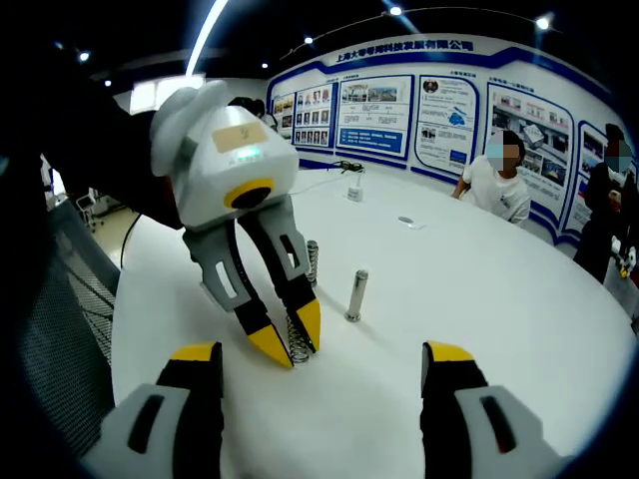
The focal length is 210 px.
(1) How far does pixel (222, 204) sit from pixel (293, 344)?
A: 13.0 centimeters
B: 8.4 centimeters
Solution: A: 13.0 centimeters
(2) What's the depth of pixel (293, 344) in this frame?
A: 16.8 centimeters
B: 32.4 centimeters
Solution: A: 16.8 centimeters
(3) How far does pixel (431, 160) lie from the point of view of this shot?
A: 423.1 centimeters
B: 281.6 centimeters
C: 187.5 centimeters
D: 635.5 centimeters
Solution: C: 187.5 centimeters
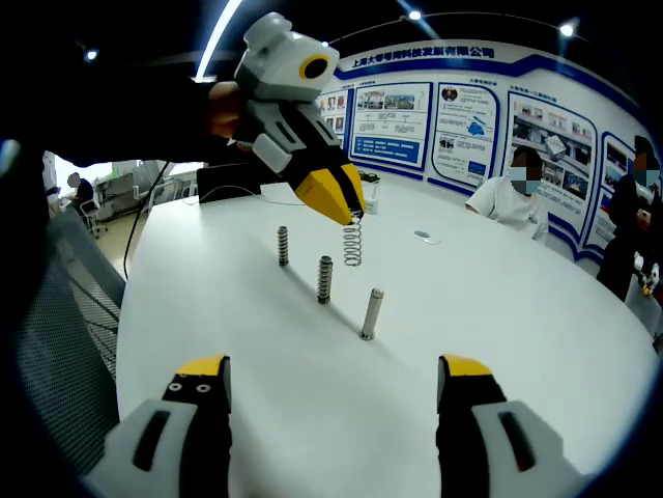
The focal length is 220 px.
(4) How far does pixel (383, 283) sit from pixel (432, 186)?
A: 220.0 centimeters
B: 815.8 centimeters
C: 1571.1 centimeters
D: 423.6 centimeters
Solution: A: 220.0 centimeters
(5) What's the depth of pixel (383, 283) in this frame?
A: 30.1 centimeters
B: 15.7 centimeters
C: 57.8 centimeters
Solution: A: 30.1 centimeters
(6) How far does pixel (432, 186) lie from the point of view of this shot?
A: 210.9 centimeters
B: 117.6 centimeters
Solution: A: 210.9 centimeters
